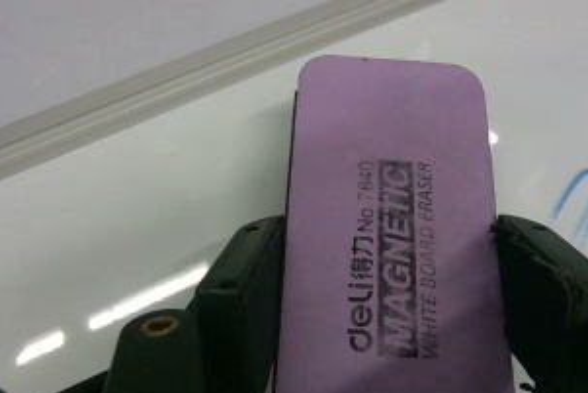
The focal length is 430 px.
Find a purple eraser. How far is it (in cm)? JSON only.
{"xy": [393, 380], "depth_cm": 8.0}
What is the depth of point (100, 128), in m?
0.139
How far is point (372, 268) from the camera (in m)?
0.087
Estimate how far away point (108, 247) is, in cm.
12.7
